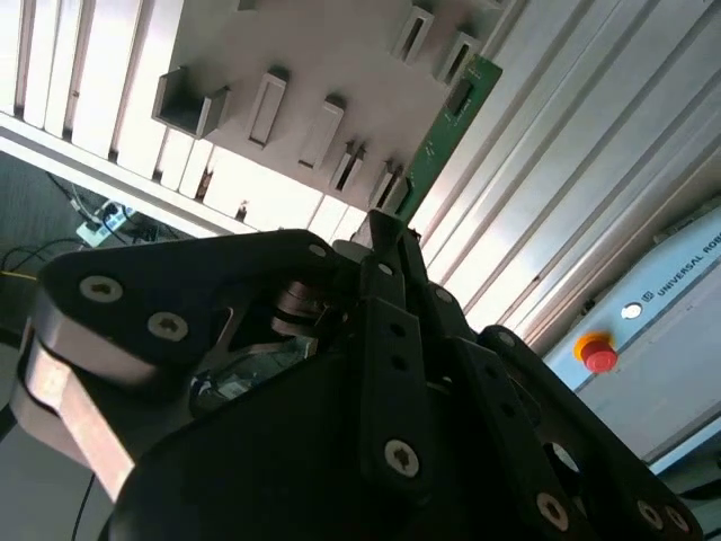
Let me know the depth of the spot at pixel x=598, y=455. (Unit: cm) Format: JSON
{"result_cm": 9.4}
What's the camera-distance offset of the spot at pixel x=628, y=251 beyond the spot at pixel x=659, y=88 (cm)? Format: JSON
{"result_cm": 7.4}
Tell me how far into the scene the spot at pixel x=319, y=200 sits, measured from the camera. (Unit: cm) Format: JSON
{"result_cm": 40.0}
